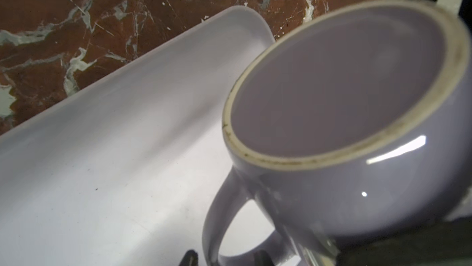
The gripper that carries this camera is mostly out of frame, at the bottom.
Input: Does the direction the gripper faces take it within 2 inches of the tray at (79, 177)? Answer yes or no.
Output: No.
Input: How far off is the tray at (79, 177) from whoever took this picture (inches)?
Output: 6.4
